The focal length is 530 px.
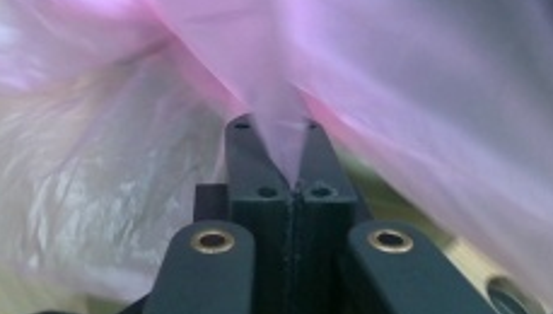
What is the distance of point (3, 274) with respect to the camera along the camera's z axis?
294mm

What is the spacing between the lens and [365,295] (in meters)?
0.067

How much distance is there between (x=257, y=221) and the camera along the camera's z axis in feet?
0.269

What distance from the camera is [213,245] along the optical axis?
73 millimetres

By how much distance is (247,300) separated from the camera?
0.061 metres

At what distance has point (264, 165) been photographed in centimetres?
9.1

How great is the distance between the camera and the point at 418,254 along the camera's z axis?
7.1 cm

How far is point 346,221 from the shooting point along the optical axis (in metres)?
0.081
